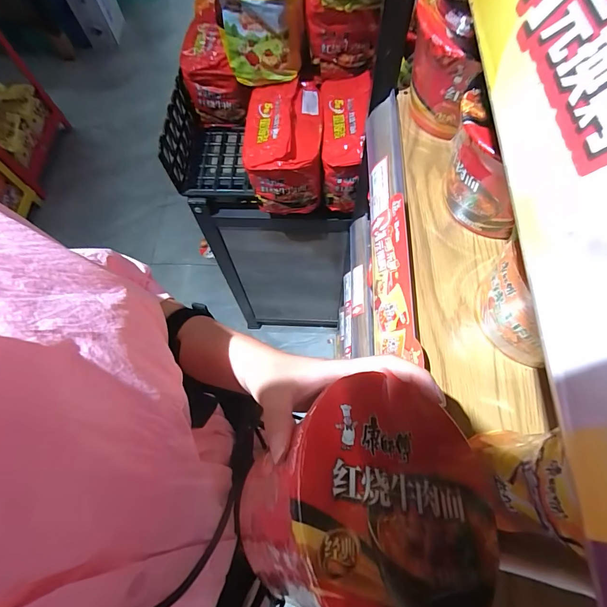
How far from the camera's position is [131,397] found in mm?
207

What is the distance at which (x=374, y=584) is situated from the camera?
0.160m

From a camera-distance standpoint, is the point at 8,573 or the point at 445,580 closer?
the point at 8,573

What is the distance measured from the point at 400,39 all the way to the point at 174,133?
48.7 centimetres

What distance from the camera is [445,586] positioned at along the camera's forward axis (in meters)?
0.176

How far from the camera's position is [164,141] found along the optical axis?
0.692 meters

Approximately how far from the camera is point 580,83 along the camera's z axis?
8.6 cm

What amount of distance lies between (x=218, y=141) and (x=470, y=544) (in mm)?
820

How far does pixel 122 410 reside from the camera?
0.661 feet

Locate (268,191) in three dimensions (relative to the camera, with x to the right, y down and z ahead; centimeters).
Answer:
(-6.3, -20.7, 67.3)

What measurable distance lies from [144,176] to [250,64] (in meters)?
1.342

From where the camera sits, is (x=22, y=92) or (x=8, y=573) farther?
(x=22, y=92)

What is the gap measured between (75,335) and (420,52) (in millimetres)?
389

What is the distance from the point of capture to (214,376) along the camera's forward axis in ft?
1.085

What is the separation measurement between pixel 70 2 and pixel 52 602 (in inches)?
107.80

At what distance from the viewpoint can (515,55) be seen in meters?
0.109

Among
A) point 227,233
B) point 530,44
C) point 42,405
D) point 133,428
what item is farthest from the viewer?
point 227,233

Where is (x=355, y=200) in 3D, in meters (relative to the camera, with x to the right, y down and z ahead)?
(0.102, -0.201, 0.704)

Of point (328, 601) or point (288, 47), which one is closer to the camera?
point (328, 601)

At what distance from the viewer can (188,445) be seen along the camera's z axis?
0.250m

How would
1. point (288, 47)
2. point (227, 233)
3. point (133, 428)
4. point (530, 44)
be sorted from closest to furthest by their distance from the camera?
point (530, 44) < point (133, 428) < point (288, 47) < point (227, 233)

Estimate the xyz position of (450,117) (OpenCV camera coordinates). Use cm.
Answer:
(15.9, -20.0, 38.6)

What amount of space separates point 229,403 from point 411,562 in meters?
0.292
